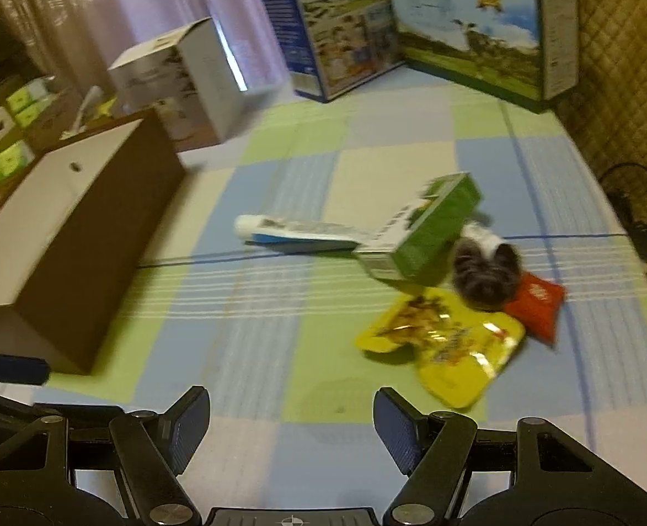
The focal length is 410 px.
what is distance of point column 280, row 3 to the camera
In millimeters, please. Approximately 514 mm.
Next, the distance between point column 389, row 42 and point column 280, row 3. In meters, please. roughly 0.199 m
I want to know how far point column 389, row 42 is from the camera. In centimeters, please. It's 61.8 cm away.
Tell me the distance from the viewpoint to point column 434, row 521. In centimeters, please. Close to 5.4 cm.
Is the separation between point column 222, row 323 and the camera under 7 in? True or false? False.
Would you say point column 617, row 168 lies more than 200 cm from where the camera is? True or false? False.
